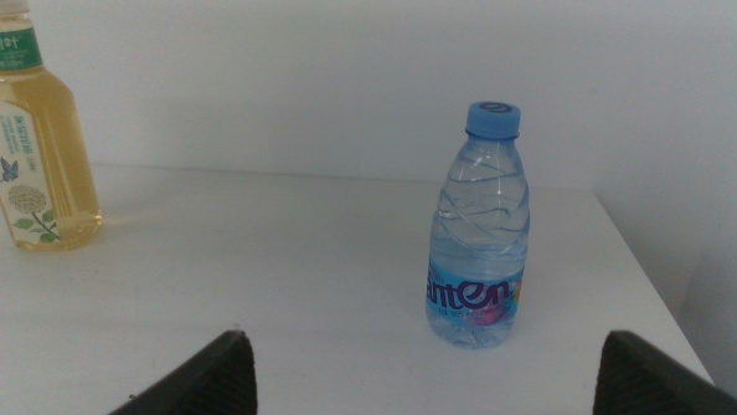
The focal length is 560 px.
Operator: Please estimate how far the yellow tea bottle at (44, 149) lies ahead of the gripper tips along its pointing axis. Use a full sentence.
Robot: In the pointing direction, the distance still to close between the jaws and the yellow tea bottle at (44, 149) is 333mm.
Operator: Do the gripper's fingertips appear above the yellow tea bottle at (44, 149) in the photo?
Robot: No.
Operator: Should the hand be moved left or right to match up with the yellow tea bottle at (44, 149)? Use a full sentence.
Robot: Measured against the claw, the yellow tea bottle at (44, 149) lies left.
